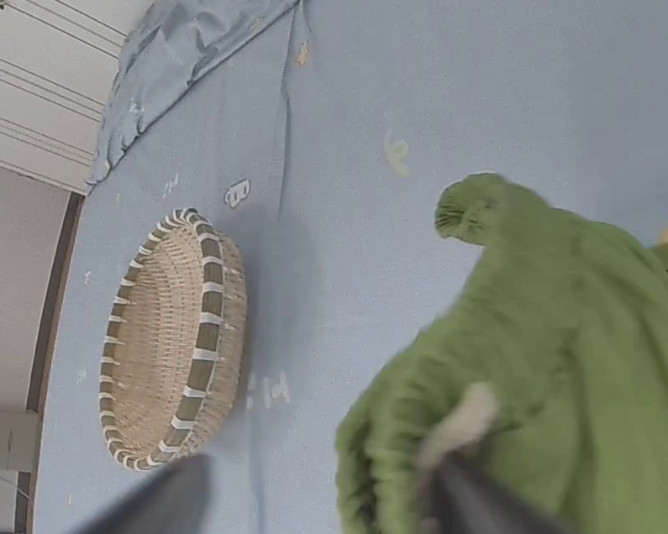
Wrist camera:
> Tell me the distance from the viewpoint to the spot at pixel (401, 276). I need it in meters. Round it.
0.32 m from the camera.
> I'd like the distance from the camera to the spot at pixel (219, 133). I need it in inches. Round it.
Somewhere near 24 in.
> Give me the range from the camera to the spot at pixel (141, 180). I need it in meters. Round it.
Estimated at 0.80 m.
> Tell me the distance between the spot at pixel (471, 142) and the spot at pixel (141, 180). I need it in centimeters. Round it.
My estimate is 69 cm.
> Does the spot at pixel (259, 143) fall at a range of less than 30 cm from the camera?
no
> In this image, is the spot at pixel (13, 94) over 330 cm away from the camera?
no
